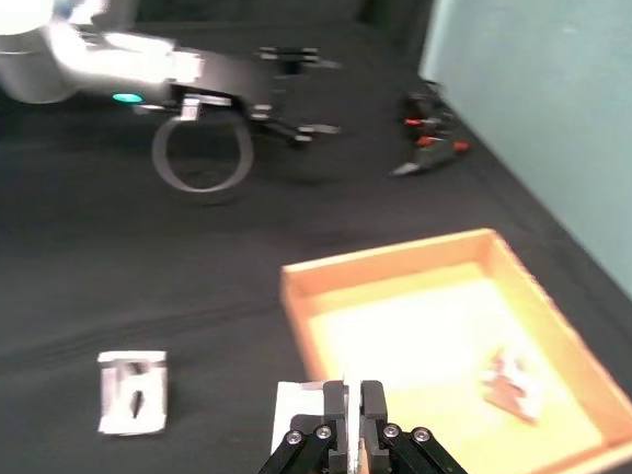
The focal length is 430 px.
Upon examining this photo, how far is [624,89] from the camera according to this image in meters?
0.654

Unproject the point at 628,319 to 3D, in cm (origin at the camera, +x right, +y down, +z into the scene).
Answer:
(29.3, 7.7, 39.7)

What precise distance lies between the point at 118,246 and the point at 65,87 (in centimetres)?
14.4

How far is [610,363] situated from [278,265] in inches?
11.80

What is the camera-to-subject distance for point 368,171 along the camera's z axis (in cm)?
50.3

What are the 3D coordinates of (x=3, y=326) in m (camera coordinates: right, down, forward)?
(-0.234, 0.067, 0.322)

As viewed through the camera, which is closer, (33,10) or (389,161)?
(33,10)

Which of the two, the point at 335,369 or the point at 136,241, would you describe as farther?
the point at 136,241

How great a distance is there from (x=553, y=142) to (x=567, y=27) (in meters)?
0.194

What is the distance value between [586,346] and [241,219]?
33.5 centimetres

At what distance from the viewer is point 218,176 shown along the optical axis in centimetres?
46.2

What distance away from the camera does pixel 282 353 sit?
335mm

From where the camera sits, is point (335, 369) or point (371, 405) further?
point (335, 369)

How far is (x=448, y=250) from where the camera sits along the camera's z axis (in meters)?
0.398

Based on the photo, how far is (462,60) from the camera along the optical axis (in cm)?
100.2

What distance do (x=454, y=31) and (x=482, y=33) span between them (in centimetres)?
10.2

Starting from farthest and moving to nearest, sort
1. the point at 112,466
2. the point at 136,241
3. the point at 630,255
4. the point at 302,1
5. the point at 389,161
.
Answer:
the point at 302,1 → the point at 630,255 → the point at 389,161 → the point at 136,241 → the point at 112,466

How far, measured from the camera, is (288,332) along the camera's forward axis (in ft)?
1.140

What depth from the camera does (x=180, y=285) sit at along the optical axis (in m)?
0.365

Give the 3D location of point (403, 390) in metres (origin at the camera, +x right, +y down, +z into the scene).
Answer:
(0.066, 0.116, 0.325)

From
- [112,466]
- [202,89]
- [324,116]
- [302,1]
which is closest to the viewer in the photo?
[112,466]

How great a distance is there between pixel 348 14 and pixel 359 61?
0.251m

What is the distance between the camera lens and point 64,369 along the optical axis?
0.306 m
